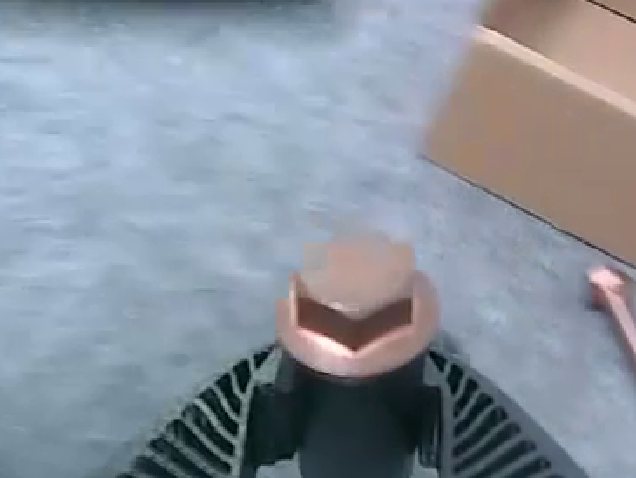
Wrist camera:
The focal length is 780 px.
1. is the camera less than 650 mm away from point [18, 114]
yes
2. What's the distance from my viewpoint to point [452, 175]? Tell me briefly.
Approximately 329 mm.
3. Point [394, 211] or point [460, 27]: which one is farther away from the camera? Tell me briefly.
point [460, 27]
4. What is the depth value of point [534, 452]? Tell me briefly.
Looks like 97 mm.
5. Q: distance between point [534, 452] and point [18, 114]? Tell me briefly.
Estimated: 255 mm.
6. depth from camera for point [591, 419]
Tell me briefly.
271 mm from the camera.
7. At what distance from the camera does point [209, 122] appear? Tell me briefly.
About 317 mm.
